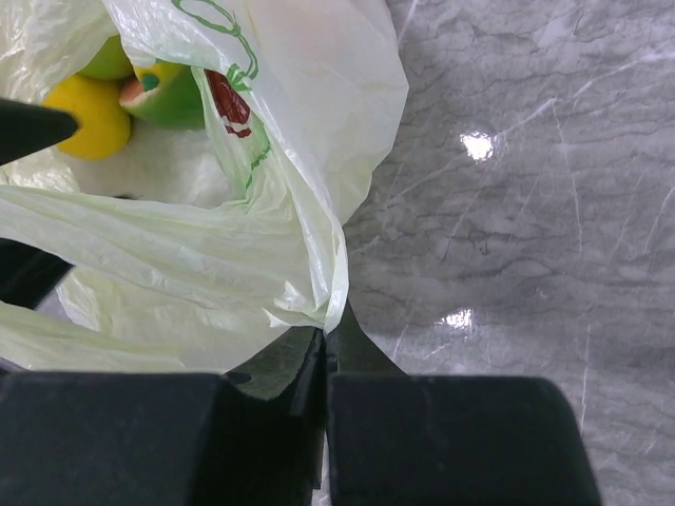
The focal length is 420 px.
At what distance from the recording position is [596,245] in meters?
0.18

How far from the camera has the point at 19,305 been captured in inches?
6.80

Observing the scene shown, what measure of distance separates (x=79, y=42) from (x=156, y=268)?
0.17 metres

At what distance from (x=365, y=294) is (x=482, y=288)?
0.214 ft

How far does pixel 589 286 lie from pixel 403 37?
5.93 inches

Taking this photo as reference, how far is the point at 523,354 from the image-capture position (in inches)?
7.71

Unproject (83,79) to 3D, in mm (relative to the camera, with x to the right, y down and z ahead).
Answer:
(-184, -120, 288)

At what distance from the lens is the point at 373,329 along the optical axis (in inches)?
9.25

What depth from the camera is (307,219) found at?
0.435 feet

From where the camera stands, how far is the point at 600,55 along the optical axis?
17.1 cm

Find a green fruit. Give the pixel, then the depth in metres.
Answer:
[174, 97], 0.243 metres

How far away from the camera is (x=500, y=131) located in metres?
0.19

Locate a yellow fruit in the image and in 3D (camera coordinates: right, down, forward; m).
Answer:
(93, 116), at (-0.180, -0.096, 0.293)

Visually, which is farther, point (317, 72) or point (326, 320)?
point (317, 72)

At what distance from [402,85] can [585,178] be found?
8.9cm

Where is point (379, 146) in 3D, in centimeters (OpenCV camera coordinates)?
(1.5, -4.6, 18.1)

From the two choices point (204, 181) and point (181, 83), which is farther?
point (204, 181)

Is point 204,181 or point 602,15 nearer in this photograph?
point 602,15

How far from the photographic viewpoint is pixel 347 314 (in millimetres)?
120
